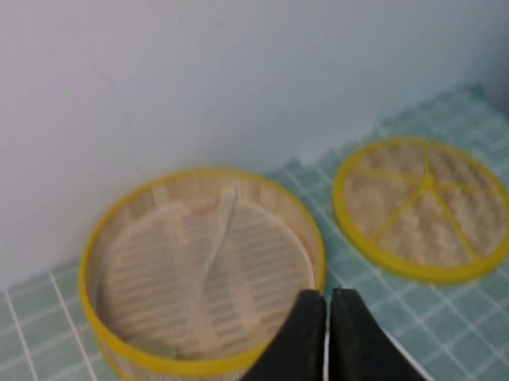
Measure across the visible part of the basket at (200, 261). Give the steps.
Physical span ≈ 27.3 cm
Edge pixels: (110, 363), (276, 184)
Span in the image = √((276 − 110)² + (363 − 184)²) = 244 px
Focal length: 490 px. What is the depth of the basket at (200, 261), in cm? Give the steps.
Distance from the camera = focal length × physical span ÷ span in the image = 490 × 27.3 ÷ 244 = 54.8 cm
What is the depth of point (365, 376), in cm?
7.8
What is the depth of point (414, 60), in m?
0.757
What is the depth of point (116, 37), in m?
0.454
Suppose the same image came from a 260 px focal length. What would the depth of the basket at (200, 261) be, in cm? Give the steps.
Distance from the camera = focal length × physical span ÷ span in the image = 260 × 27.3 ÷ 244 = 29.1 cm
